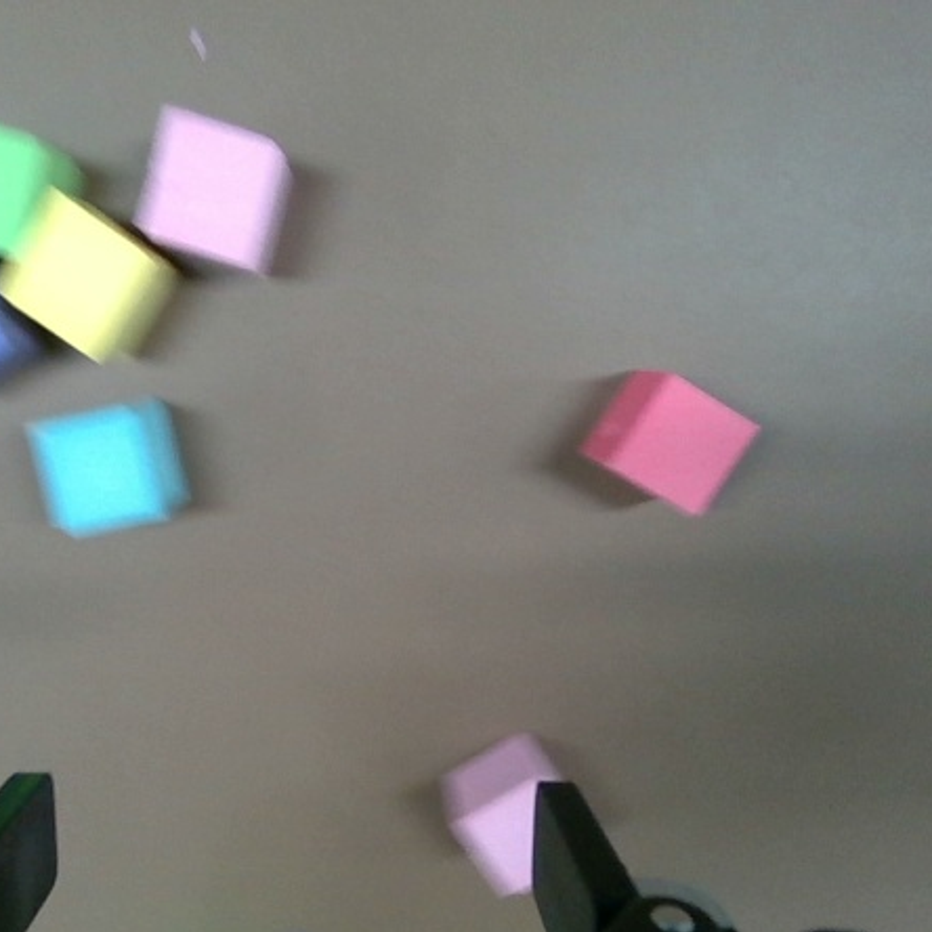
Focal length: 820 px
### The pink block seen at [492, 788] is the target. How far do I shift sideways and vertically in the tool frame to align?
Right: 10.3 cm / down: 14.4 cm.

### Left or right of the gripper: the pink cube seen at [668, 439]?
Right.

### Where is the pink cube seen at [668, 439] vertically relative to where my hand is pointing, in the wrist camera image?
Up: 7.7 cm.

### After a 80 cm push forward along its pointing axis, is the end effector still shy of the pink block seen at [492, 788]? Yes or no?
No.

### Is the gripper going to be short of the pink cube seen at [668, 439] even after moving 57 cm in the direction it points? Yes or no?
No.

